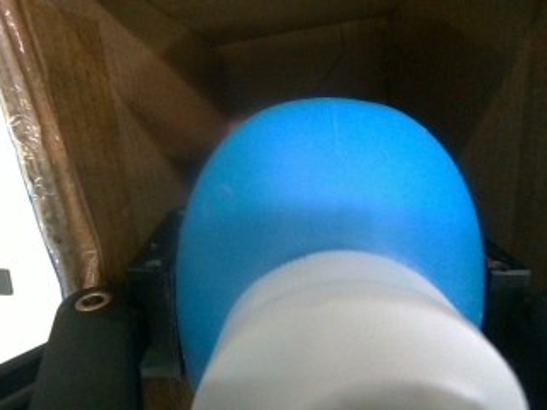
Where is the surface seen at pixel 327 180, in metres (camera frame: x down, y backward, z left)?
(-0.005, -0.072, -0.010)

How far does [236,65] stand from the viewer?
22.6 cm

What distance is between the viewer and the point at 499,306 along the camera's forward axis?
7.8 cm

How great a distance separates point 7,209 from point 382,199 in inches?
11.72

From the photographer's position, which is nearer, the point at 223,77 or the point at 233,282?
the point at 233,282

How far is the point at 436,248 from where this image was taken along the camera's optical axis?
0.243ft

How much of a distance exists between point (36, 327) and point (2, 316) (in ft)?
0.096

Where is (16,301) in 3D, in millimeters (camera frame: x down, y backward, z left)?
(78, -296, 207)

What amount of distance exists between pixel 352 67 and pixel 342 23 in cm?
2.5

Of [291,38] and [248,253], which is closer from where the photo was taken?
[248,253]

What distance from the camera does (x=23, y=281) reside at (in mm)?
290

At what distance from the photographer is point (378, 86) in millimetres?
224

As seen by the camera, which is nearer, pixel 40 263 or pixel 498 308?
pixel 498 308

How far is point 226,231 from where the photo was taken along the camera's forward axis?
7.5 centimetres

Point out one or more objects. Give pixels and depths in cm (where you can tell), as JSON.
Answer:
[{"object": "white cap", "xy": [354, 351]}, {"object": "brown-walled cardboard box", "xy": [38, 171], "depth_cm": 6.9}, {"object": "blue bottle", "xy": [329, 197], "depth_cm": 7.2}]

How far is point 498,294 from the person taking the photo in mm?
77

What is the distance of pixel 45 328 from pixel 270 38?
0.284 meters

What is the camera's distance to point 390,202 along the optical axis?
7.3 cm
